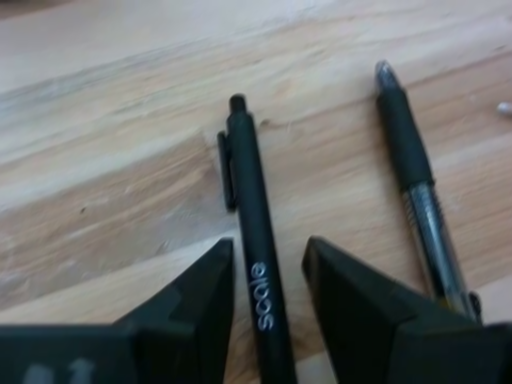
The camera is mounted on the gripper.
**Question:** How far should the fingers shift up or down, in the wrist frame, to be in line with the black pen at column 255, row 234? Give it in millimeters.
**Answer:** 9 millimetres up

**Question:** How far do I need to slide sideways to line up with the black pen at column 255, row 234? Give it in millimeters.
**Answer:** 5 millimetres to the left

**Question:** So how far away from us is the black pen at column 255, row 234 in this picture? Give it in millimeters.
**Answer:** 104 millimetres

